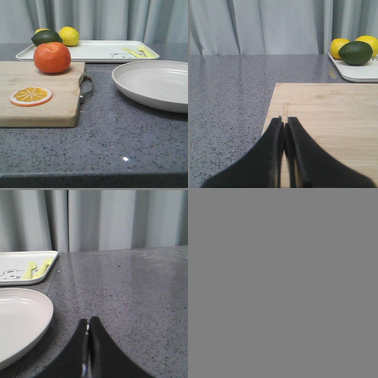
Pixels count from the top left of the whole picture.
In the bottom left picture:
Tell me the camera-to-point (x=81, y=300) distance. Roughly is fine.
36cm
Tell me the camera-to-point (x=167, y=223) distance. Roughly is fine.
70cm
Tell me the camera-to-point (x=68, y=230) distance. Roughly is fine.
68cm
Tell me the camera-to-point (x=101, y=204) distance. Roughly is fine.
66cm
